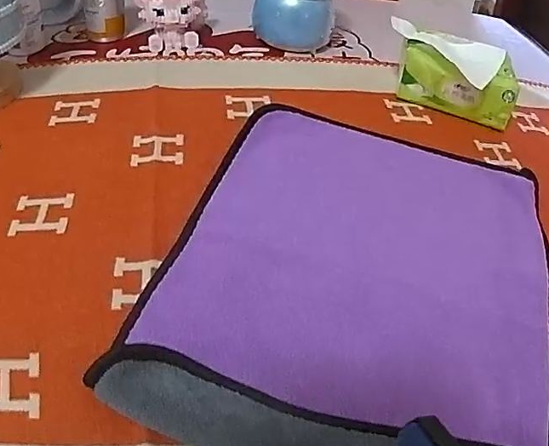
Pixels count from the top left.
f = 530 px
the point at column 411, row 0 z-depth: 850 millimeters
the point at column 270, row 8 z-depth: 590 millimeters
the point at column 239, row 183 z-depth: 418 millimeters
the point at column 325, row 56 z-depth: 624 millimeters
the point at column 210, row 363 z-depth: 300 millimeters
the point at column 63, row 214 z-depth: 380 millimeters
